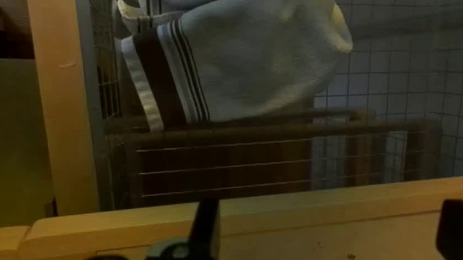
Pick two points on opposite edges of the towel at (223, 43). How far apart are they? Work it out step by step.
True span ≈ 29.0 cm
Endpoints: (122, 52), (349, 34)
Apparent span = √((349 - 122)² + (52 - 34)²) = 228 px
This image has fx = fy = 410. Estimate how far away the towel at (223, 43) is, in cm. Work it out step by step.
Depth = focal length × true span / apparent span = 410 × 29.0 / 228 = 52.1 cm
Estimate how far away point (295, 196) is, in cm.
31.3
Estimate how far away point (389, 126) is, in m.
0.664
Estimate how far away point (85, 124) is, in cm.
36.4
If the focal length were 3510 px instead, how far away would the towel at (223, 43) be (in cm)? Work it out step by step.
Depth = focal length × true span / apparent span = 3510 × 29.0 / 228 = 446.4 cm
